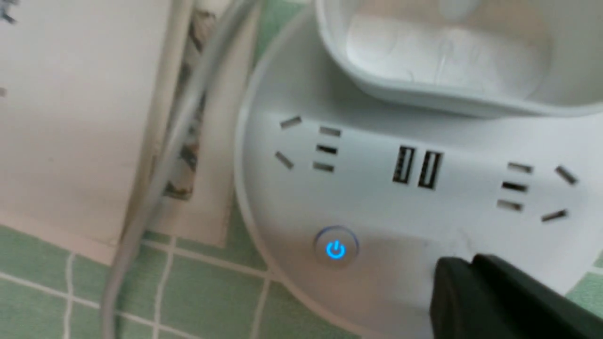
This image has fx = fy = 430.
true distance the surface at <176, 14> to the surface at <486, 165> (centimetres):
11.7
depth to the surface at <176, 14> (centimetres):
14.9
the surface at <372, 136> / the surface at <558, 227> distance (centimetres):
6.8
